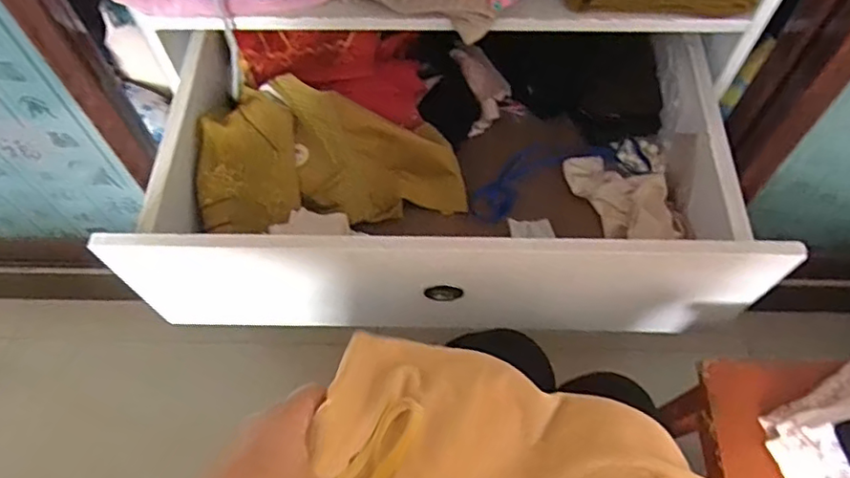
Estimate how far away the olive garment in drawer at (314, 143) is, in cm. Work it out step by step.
Opposite edges: (194, 183), (458, 162)
True size ≈ 30.2 cm
Apparent size = √((458 - 194)² + (183 - 162)²) = 265 px
Focal length ≈ 610 px
Depth = focal length × true size / apparent size = 610 × 30.2 / 265 = 69.5 cm
